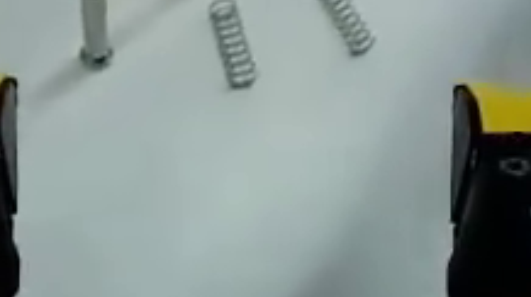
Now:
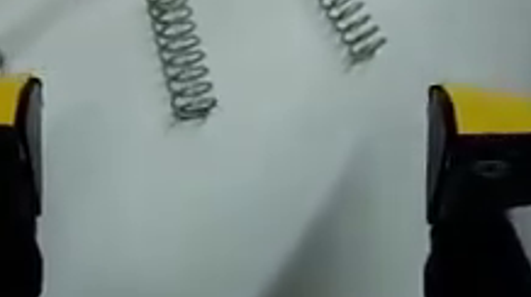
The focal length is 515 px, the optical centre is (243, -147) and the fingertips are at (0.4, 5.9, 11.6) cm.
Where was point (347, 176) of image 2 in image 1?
[350, 167]
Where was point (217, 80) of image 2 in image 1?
[258, 66]
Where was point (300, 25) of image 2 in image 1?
[317, 33]
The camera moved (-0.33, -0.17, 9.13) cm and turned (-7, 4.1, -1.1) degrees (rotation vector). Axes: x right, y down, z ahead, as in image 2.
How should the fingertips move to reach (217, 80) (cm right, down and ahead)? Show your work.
In image 1: (258, 66)
Lens distortion: noticeable, but triangulation still works here
Corrected for the turn = (258, 66) rotated by (7, -4.1, 1.1) degrees = (218, -4)
Shift in y = -4 - 80 = -84 px
Pixels from centre = -4 - (-147) = 143 px
Depth = (focal length * move down - pixels from centre * move ahead) / shift = (515 * (-0.17) - 143 * 9.13) / (-84) = (-87.55 - 1305.59) / (-84) = -1393.14 / (-84) = 16.6 cm
Right of the camera ~ -0.9 cm
Down from the camera ~ 7.9 cm
From the fingertips = (right, down, depth) - fingertips = (-0.9, 7.9, 16.6) - (0.4, 5.9, 11.6) = (-1.3, 2.0, 5.0) cm
Would the fingertips close on that exact spot? no
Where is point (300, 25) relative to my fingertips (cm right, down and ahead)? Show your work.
In image 1: (317, 33)
Lens distortion: too large to triangulate
Depth ~ 19.9 cm
Right of the camera ~ 2.3 cm
Down from the camera ~ 6.9 cm
From the fingertips = (right, down, depth) - fingertips = (2.3, 6.9, 19.9) - (0.4, 5.9, 11.6) = (1.9, 1.0, 8.3) cm
Would the fingertips close on that exact spot? no
